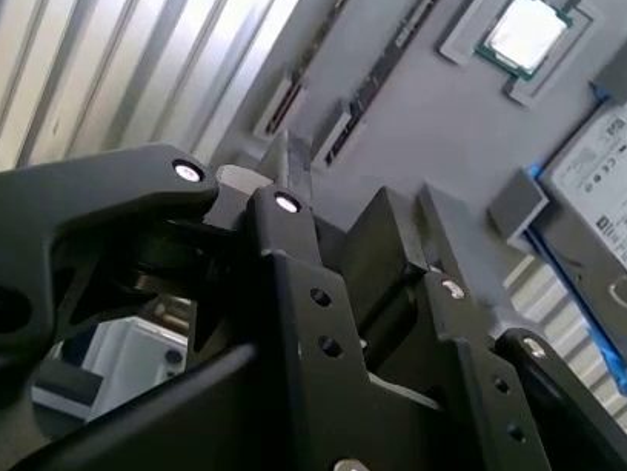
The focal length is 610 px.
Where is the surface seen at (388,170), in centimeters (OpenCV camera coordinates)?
(4.3, -3.8, 35.5)

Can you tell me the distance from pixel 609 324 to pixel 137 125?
0.865 feet

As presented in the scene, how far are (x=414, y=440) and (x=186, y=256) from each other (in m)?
0.046

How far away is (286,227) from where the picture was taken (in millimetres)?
106

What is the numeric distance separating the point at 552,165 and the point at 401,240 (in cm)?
25.1

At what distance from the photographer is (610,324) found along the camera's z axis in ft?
0.892

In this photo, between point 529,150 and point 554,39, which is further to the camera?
point 529,150

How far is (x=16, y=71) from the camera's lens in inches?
12.81

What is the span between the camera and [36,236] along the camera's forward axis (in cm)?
7.5

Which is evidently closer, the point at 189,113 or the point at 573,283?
the point at 573,283

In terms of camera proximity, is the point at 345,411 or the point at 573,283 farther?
the point at 573,283

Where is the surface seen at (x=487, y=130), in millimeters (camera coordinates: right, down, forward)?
(99, -60, 344)

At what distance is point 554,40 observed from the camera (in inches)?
12.12

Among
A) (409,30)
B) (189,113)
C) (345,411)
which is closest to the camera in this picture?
(345,411)

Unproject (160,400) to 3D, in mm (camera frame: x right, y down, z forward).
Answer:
(-18, 19, 71)

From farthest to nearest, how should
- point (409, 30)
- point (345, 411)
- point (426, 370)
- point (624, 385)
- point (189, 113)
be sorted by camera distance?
point (189, 113) > point (409, 30) > point (624, 385) > point (426, 370) > point (345, 411)

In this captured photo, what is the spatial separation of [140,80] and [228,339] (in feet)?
0.870

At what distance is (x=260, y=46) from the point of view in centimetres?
32.0

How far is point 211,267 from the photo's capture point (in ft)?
0.348

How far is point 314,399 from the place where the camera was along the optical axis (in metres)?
0.072

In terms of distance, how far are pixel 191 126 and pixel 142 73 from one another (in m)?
0.040

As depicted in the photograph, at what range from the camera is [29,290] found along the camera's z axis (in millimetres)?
67

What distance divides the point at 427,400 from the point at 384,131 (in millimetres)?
264
